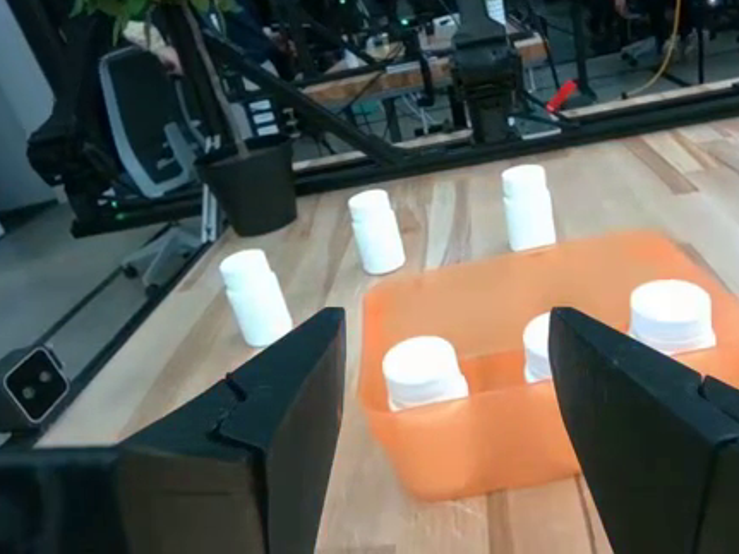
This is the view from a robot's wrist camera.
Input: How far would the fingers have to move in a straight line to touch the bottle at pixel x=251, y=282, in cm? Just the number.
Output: 34.6
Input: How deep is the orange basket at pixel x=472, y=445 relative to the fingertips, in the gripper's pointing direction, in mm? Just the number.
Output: 111
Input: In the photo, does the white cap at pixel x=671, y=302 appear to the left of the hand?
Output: No.
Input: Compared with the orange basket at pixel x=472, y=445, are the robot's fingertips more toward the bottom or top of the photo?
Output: Top.
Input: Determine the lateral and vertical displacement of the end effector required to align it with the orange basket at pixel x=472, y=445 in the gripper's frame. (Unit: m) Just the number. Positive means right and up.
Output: (0.019, -0.121)
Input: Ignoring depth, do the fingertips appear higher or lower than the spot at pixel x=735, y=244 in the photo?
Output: Lower.
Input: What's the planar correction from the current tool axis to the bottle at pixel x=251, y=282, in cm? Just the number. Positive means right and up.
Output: (-13.2, -12.3)
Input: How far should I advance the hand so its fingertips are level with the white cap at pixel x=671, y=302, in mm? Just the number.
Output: 141
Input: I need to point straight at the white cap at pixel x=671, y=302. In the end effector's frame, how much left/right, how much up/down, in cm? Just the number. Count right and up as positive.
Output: (11.4, -6.3)
